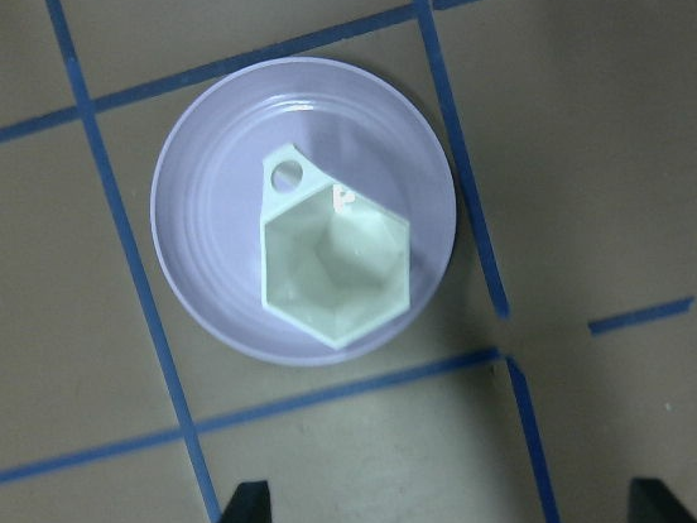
Query: From fingertips to the plate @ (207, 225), what's the distance?
(A) 41 mm
(B) 81 mm
(C) 323 mm
(D) 162 mm
Result: (C)
